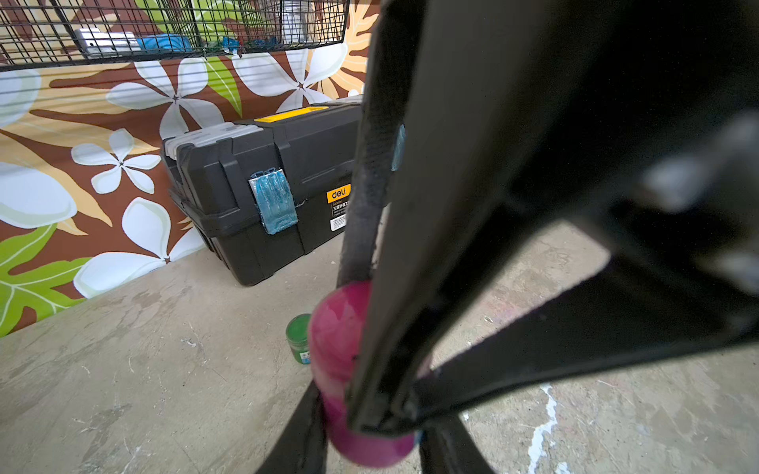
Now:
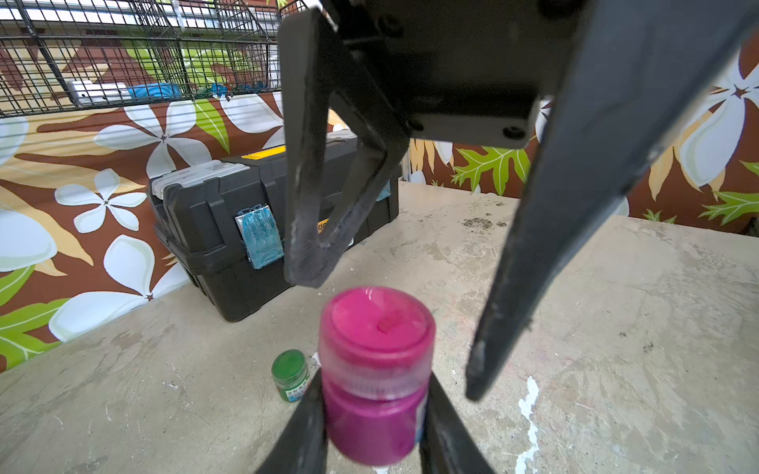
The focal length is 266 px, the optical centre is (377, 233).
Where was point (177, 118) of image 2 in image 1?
[189, 78]
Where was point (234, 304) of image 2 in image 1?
[249, 268]
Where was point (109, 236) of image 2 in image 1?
[126, 198]
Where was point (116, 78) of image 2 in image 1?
[124, 29]
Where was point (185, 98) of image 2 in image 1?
[196, 53]
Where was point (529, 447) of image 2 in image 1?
[547, 421]
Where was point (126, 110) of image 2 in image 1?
[137, 67]
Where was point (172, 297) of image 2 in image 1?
[188, 261]
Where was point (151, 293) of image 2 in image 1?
[168, 256]
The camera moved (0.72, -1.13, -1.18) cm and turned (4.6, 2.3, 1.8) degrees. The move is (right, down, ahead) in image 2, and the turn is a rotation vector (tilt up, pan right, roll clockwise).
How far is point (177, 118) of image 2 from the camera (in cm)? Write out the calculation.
Same point in image 1: (189, 78)
Lens distortion: small, but non-square pixels can throw off triangulation
Estimated depth ≈ 46.0 cm
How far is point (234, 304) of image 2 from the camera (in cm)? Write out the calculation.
Same point in image 1: (249, 268)
Lens distortion: small
With the camera's turn undone = (249, 268) rotated by (-4.6, -2.3, -1.8) degrees = (235, 295)
Disparity in y = 295 − 304 = -9 px, too small to triangulate
Estimated depth ≈ 36.5 cm
